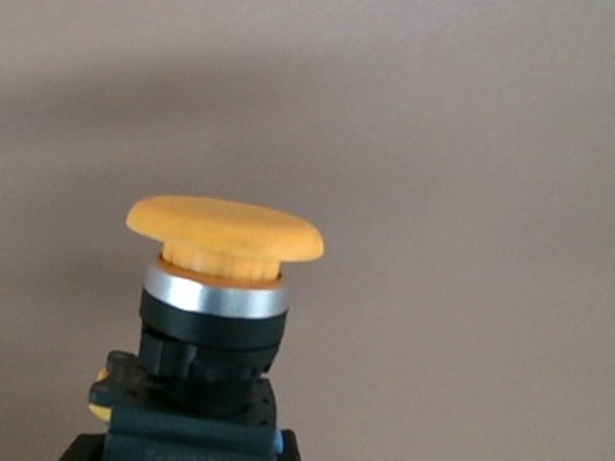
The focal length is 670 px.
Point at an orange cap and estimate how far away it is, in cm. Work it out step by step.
Position in the image: (226, 232)
Endpoints: (126, 226), (321, 256)
Size in pixels = √((321 - 126)² + (256 - 226)²) = 197 px
True size ≈ 4.1 cm
Depth = focal length × true size / size in pixels = 670 × 4.1 / 197 = 13.9 cm
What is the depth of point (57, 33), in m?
0.320
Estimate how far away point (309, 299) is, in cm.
35.1
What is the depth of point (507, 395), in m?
0.360
